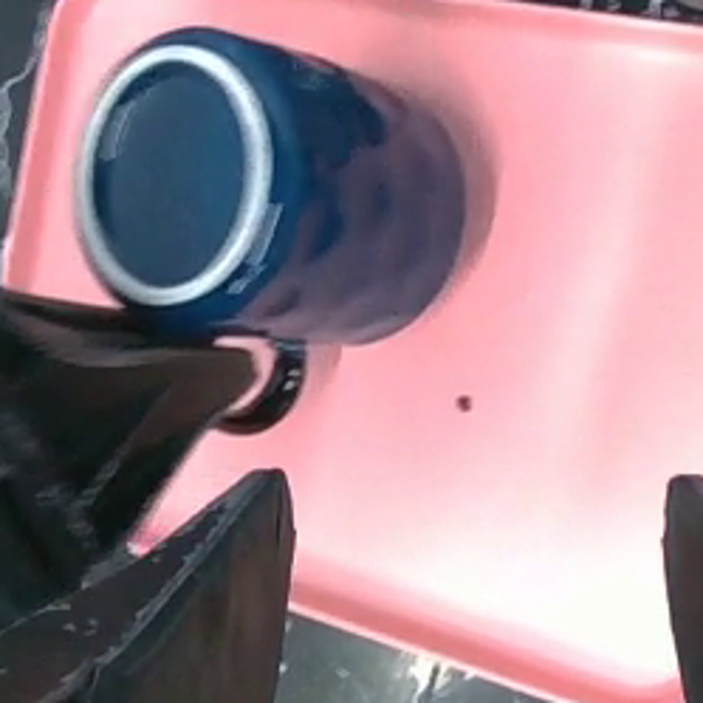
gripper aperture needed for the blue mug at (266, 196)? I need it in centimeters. Around 7.9 centimeters.
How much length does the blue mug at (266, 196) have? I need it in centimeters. Around 11.6 centimeters.
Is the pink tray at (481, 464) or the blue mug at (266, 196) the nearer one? The blue mug.
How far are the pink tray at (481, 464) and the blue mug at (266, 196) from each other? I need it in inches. Around 5.5 inches.
